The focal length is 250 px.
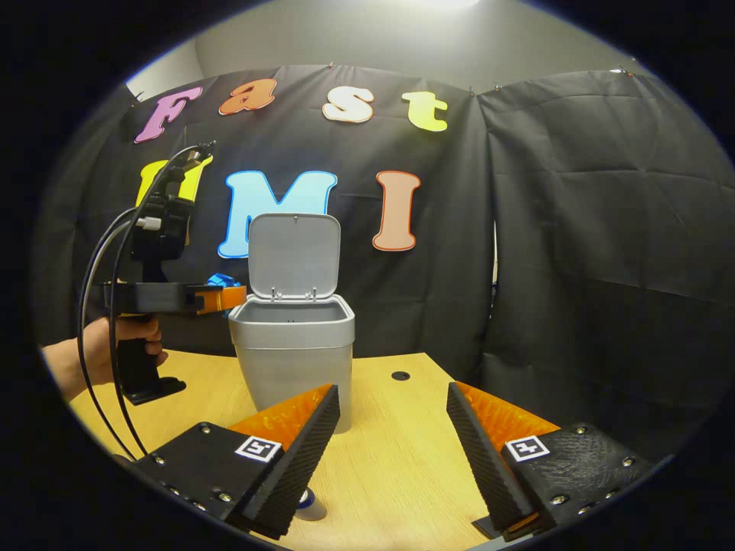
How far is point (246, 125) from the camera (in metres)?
0.615

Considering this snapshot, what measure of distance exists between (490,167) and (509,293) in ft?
1.790

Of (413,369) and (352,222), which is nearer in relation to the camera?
(413,369)

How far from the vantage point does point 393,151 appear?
752 millimetres

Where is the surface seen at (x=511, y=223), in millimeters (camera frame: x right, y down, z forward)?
(476, -206, 694)

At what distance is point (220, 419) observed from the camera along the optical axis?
0.339m

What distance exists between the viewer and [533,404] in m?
0.548

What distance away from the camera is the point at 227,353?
68.6 cm

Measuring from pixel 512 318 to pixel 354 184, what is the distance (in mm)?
717

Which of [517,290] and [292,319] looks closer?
[292,319]

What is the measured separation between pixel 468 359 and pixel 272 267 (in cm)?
78.9

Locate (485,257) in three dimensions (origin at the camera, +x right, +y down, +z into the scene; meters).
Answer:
(0.411, -0.075, 0.780)

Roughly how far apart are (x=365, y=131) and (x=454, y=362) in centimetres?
104.0

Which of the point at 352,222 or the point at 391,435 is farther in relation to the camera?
the point at 352,222

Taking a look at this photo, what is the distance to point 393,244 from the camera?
80.2cm

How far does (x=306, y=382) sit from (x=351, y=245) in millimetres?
518

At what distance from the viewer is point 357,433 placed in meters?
0.376

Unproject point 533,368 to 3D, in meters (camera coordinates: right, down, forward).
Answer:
(0.521, 0.337, 0.587)

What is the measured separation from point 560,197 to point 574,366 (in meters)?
0.571

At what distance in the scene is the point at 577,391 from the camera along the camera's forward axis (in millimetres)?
424

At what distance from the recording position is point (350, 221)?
0.742 meters

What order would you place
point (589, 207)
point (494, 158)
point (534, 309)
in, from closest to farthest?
point (589, 207) < point (534, 309) < point (494, 158)

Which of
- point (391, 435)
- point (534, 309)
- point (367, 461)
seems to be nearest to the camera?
point (367, 461)
